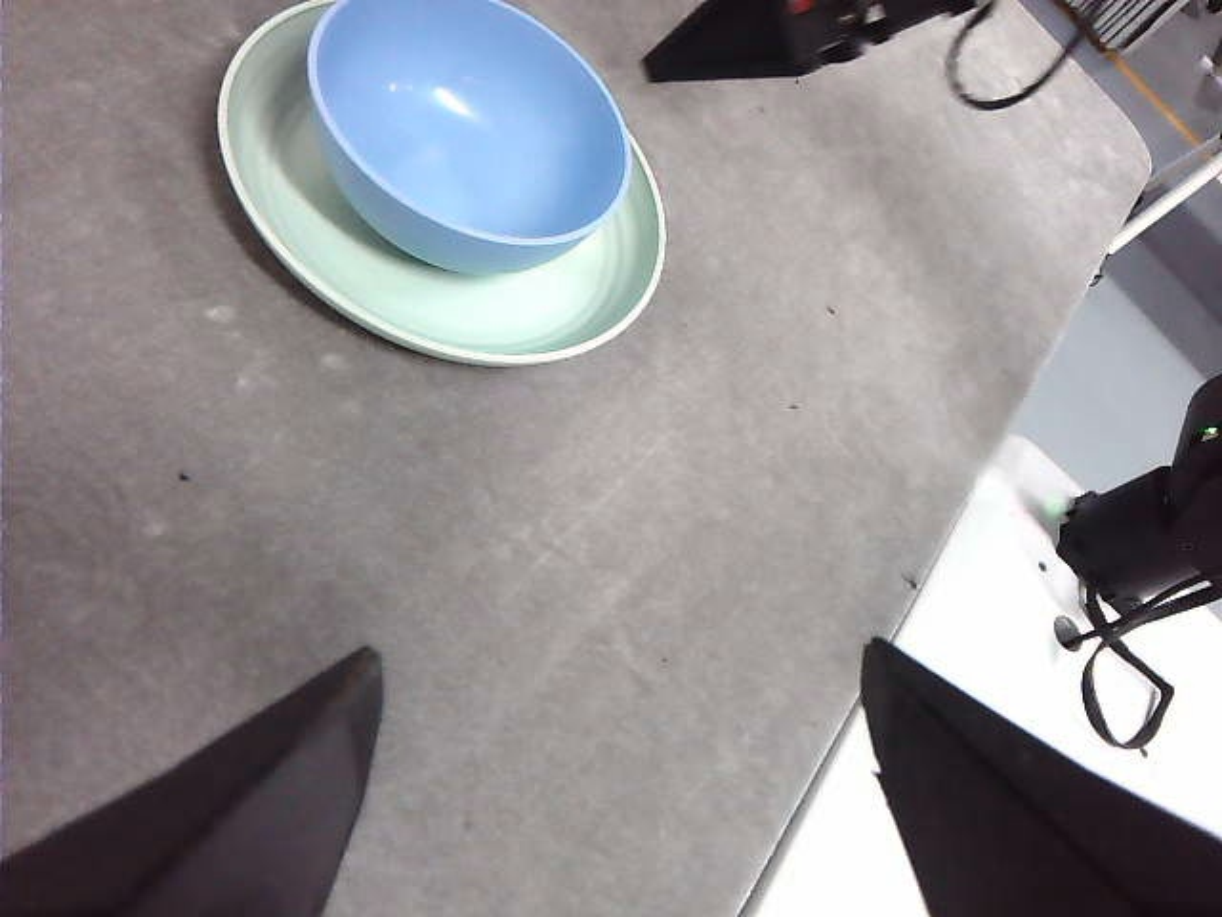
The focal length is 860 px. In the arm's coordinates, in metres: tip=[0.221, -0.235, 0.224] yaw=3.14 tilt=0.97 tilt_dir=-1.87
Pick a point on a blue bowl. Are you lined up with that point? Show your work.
Blue bowl: at (478, 142)
Going straight down, the gripper lands at: (389, 857)
Offset right in the image ≈ -0.004 m
Offset up in the image ≈ 0.318 m
Image right, in the arm's axes = (cos(yaw), sin(yaw)) = (cos(3.14), sin(3.14)) = (-1.000, 0.002)
Image up, in the arm's axes = (-sin(yaw), cos(yaw)) = (-0.002, -1.000)
Move = offset right · image right + offset up · image up = -0.004 · (-1.000, 0.002) + 0.318 · (-0.002, -1.000) = (0.003, -0.318) m
Target = tip + move = (0.221, -0.235) + (0.003, -0.318) = (0.224, -0.553) m
Length of the move = √(0.003² + (-0.318)²) = 0.318 m
Lined up (within 0.02 m)? 0.318 ≥ 0.02, so no
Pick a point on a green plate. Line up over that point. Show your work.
Green plate: at (545, 314)
Going straight down, the gripper lands at: (389, 857)
Offset right in the image ≈ 0.038 m
Offset up in the image ≈ 0.231 m
Image right, in the arm's axes = (cos(yaw), sin(yaw)) = (cos(3.14), sin(3.14)) = (-1.000, 0.002)
Image up, in the arm's axes = (-sin(yaw), cos(yaw)) = (-0.002, -1.000)
Move = offset right · image right + offset up · image up = 0.038 · (-1.000, 0.002) + 0.231 · (-0.002, -1.000) = (-0.038, -0.231) m
Target = tip + move = (0.221, -0.235) + (-0.038, -0.231) = (0.183, -0.466) m
Length of the move = √((-0.038)² + (-0.231)²) = 0.234 m
Lined up to begin with (within 0.02 m)? 0.234 ≥ 0.02, so no
